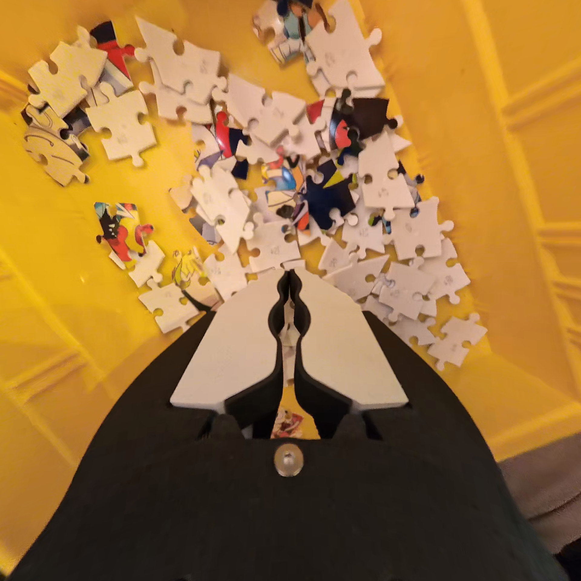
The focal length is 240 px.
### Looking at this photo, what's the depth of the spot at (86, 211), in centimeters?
I'd say 14.2 centimeters.

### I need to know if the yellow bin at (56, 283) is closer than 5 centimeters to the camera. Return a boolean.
False

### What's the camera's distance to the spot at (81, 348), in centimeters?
11.3 centimeters.

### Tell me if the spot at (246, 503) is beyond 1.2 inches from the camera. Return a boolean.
True

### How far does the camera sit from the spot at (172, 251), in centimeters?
The spot at (172, 251) sits about 14.7 centimeters away.

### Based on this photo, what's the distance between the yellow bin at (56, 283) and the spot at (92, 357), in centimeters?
Close to 3.9 centimeters.

